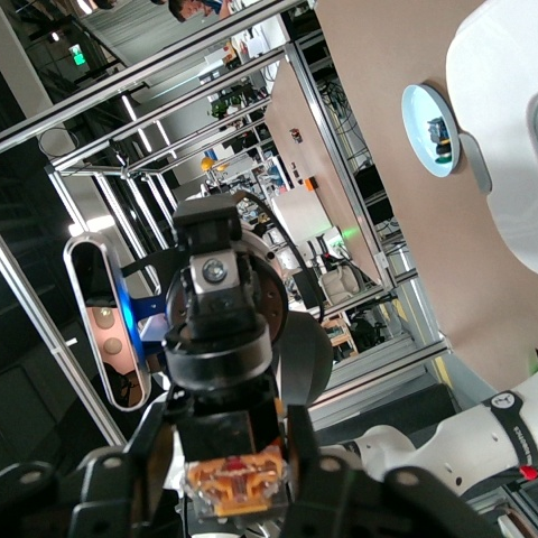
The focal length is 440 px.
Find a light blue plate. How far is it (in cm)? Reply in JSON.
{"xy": [421, 103], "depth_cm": 80.2}
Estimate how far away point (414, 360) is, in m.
1.580
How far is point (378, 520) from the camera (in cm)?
10.3
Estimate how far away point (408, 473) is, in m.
0.108
